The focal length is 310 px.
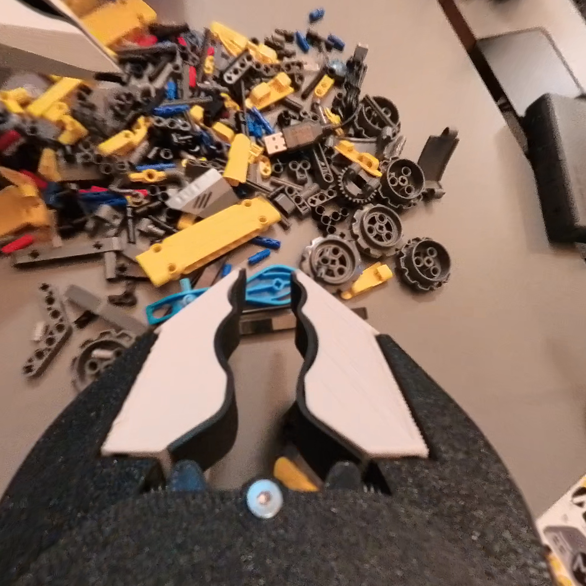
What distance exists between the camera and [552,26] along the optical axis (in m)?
0.352

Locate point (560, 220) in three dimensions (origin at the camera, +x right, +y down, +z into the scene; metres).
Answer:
(0.211, -0.057, 0.264)

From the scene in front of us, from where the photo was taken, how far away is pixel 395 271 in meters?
0.228

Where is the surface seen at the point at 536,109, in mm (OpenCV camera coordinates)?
(210, -160, 292)

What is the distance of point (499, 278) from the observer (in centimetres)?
25.1

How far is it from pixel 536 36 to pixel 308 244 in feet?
1.137

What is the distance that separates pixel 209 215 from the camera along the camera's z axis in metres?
0.191

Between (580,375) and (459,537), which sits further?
(580,375)

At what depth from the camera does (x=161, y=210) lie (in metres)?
0.192

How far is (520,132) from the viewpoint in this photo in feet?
1.003

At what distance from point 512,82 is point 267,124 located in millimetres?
254

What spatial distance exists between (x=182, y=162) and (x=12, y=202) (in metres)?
0.098

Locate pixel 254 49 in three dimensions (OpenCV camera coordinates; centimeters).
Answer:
(-3.1, -18.4, 23.8)

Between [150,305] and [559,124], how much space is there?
354 mm

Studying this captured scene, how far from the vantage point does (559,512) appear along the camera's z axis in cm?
21.5

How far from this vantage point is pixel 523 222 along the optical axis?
0.272 meters

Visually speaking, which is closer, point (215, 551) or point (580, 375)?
point (215, 551)

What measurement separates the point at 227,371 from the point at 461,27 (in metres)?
0.411

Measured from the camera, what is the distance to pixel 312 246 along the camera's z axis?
203 mm

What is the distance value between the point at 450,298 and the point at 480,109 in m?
0.184
